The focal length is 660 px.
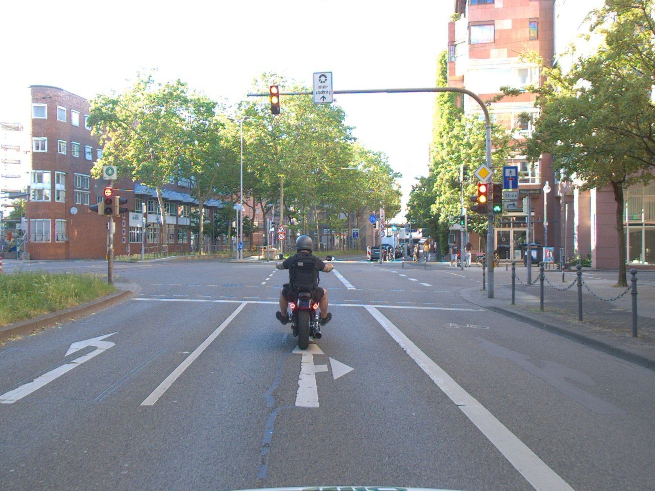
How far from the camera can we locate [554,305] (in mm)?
14916

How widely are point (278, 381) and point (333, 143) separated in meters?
61.4

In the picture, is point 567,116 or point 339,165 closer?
point 567,116

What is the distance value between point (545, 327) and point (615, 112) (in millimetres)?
4960

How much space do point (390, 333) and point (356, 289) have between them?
9.89 meters

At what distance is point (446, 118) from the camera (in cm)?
6216

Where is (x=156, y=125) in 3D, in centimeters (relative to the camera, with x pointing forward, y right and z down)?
(5961, -1550, -1042)

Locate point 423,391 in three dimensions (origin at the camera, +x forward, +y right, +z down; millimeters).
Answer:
(6888, 996, 1444)

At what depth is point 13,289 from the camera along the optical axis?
502 inches

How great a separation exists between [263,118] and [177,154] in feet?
33.2

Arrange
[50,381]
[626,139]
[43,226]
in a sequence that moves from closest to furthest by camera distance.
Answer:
[50,381], [626,139], [43,226]

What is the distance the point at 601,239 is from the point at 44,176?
55.9 metres

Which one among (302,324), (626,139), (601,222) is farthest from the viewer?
(601,222)

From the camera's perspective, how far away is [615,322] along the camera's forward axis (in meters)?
11.8

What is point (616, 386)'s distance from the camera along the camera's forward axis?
7272 mm

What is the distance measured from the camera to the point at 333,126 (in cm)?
6254

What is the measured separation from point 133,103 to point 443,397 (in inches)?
2470

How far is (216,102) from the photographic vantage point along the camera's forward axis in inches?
2385

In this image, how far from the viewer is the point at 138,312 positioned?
46.5 ft

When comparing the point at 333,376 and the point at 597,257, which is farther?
the point at 597,257

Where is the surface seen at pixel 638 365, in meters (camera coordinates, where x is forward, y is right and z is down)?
(8.64, 4.03, 1.48)

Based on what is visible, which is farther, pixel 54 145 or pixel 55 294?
pixel 54 145

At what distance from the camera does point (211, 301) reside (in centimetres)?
1688
